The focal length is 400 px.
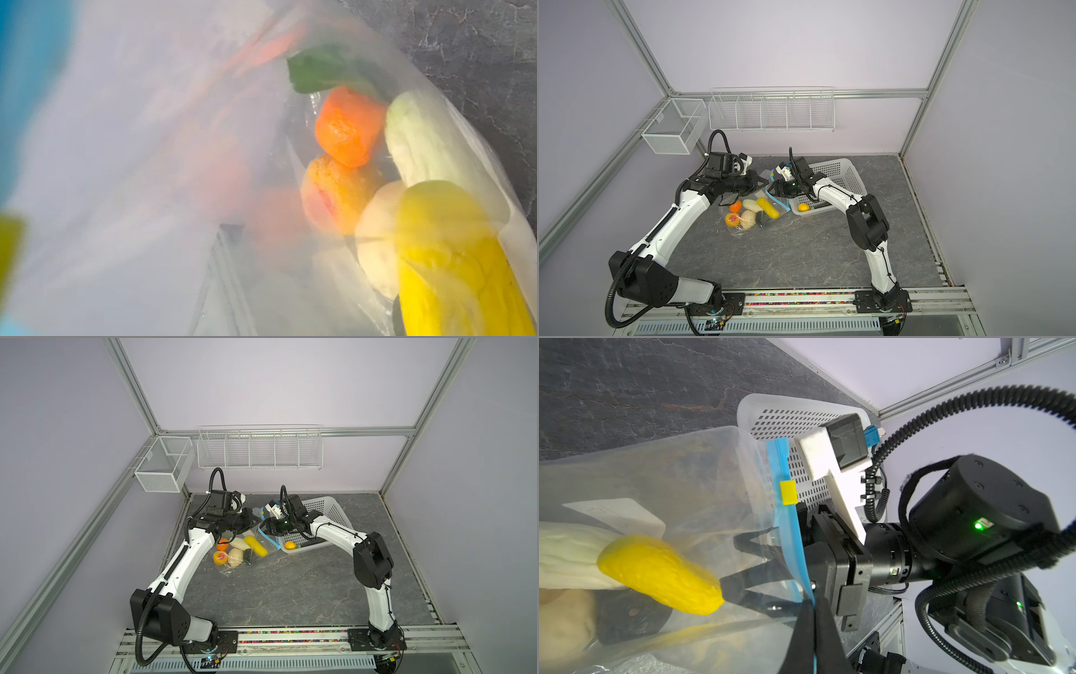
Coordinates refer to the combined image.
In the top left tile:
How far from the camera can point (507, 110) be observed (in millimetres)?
226

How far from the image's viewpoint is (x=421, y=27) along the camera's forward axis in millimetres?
310

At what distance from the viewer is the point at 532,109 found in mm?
209

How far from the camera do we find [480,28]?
253mm
